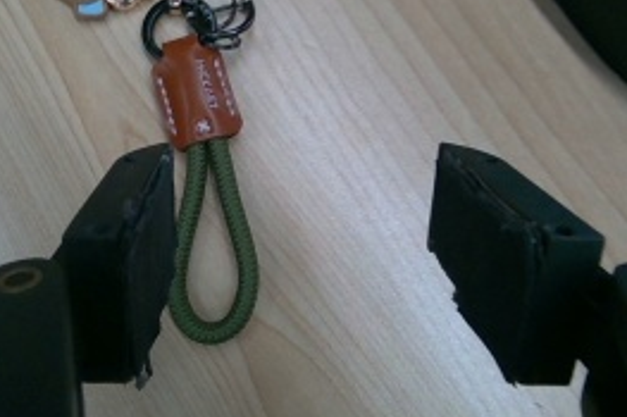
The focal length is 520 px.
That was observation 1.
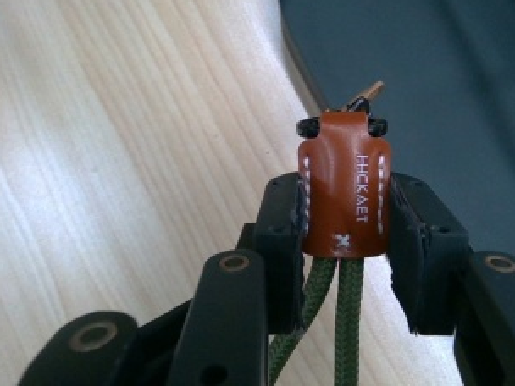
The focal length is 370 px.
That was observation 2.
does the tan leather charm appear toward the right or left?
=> right
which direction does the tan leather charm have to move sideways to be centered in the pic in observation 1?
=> right
